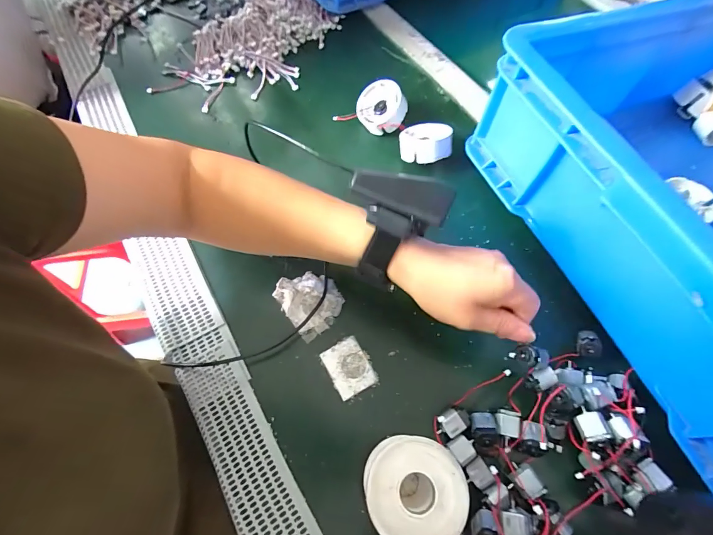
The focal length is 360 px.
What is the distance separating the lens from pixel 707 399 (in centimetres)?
24.1

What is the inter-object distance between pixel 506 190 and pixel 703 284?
0.599ft

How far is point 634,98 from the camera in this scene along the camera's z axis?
42.9 centimetres

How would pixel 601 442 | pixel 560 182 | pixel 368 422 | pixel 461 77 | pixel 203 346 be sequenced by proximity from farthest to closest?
pixel 461 77
pixel 368 422
pixel 203 346
pixel 560 182
pixel 601 442

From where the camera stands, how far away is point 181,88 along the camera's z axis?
18.61 inches

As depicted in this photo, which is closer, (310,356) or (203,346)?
(203,346)

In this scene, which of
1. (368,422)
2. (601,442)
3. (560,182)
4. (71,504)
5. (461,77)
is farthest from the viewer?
(461,77)

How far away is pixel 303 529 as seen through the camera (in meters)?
0.269

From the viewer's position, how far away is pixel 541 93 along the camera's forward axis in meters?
0.277

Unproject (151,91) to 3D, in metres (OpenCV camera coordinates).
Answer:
(-0.268, -0.231, 0.466)

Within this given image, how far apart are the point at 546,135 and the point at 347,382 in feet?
0.856

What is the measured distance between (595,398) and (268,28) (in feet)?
1.881

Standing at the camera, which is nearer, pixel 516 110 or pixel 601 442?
pixel 601 442

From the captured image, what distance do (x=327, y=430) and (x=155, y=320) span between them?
0.240 m

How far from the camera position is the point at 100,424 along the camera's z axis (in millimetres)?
202

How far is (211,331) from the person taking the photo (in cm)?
33.2

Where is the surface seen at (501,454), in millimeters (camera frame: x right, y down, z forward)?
(114, 147, 280)

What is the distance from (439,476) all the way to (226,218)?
24.1 centimetres

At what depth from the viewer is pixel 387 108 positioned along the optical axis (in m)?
0.417

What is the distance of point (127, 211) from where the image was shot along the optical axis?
0.863 ft

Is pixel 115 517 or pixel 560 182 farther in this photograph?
pixel 560 182

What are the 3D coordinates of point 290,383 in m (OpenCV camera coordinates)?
(-0.082, 0.146, 0.447)
